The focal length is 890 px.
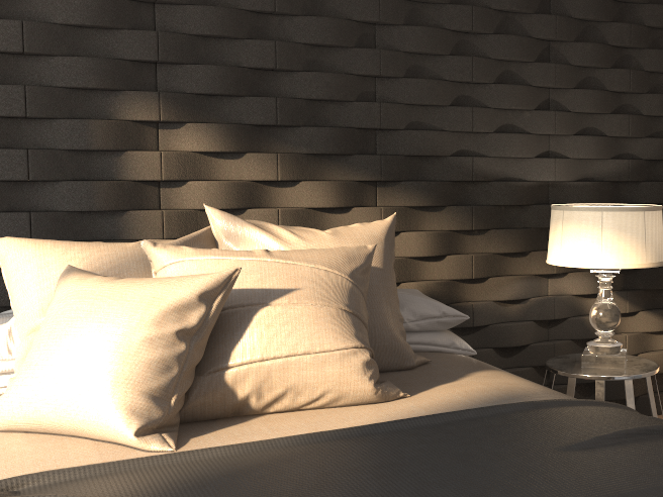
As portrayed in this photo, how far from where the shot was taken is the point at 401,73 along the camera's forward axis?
3.44 metres

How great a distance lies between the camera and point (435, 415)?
2071 millimetres

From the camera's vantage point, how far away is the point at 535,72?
3638 mm

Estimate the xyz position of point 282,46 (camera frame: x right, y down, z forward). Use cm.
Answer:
(-17, -72, 326)

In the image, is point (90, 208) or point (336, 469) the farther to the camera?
point (90, 208)

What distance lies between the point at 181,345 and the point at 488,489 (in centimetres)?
83

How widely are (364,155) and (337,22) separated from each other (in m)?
0.49

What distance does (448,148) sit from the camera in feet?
11.6

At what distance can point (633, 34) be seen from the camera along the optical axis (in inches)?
149

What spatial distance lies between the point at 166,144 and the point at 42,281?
842mm

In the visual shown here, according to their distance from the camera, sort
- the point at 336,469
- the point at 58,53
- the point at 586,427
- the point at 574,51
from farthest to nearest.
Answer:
the point at 574,51 → the point at 58,53 → the point at 586,427 → the point at 336,469

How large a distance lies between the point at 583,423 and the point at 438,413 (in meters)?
0.34

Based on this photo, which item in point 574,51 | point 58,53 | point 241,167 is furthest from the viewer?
point 574,51

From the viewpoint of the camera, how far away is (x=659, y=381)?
401 cm

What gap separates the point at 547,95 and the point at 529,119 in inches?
5.9

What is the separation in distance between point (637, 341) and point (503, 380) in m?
1.59

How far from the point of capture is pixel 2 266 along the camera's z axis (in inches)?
103

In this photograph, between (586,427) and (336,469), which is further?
(586,427)

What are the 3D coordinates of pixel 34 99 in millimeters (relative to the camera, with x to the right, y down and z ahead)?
(-917, -469, 3009)

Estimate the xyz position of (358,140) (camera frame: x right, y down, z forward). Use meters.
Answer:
(0.10, -0.41, 3.40)

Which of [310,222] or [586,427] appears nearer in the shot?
[586,427]

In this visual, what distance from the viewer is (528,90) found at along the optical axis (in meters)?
3.62

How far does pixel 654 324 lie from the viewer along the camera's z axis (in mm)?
3927
